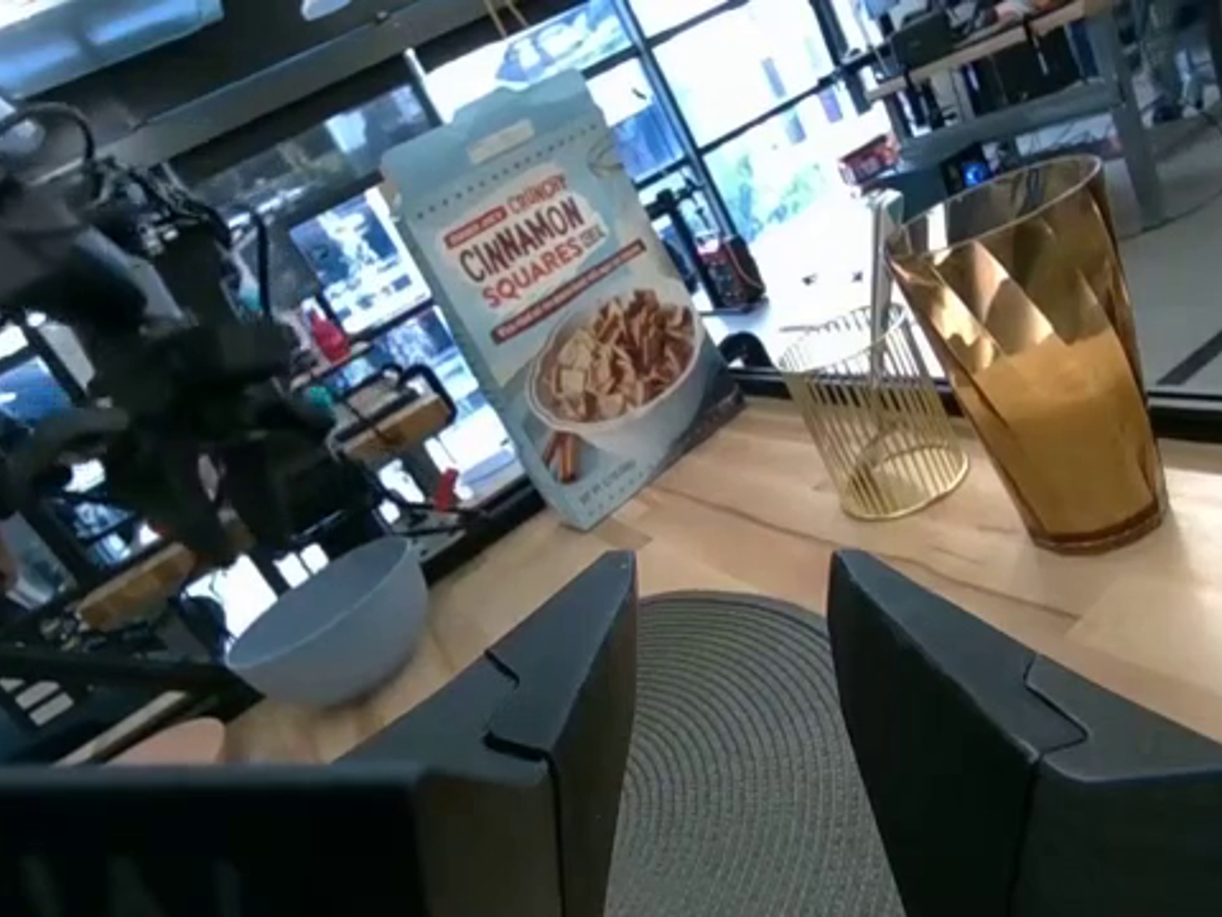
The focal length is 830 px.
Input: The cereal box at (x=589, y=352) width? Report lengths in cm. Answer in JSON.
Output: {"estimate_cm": 18.6}
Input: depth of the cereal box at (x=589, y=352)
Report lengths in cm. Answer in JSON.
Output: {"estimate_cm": 66.9}
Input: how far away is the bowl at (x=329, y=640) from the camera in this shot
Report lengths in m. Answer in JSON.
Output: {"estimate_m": 0.539}
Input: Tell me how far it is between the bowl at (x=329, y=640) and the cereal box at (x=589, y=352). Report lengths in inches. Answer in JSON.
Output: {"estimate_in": 11.4}
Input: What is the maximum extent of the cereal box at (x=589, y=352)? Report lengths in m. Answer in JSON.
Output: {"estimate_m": 0.320}
